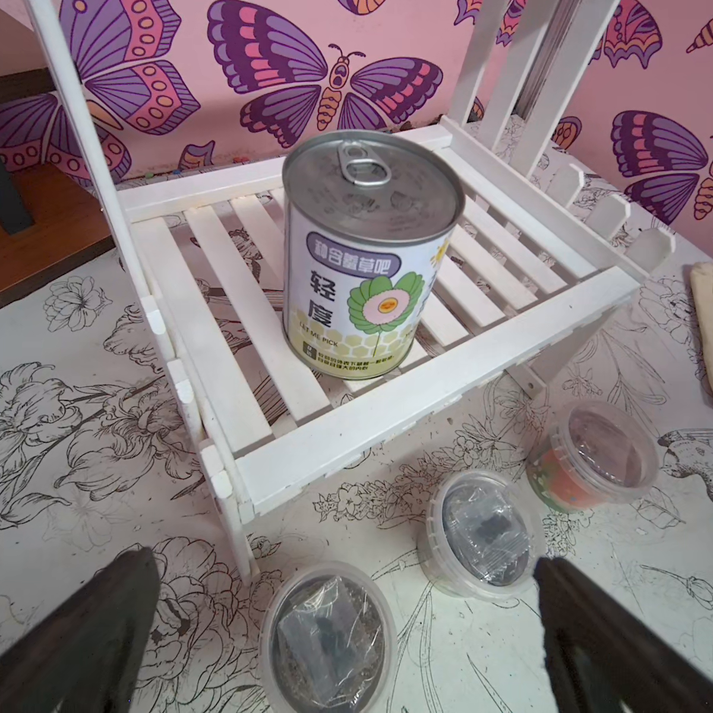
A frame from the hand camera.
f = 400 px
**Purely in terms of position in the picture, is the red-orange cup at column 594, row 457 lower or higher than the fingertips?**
higher

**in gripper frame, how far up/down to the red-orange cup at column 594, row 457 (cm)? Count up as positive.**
-10

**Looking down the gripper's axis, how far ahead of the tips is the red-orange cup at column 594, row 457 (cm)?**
15

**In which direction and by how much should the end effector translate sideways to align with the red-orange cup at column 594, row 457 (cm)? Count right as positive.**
17

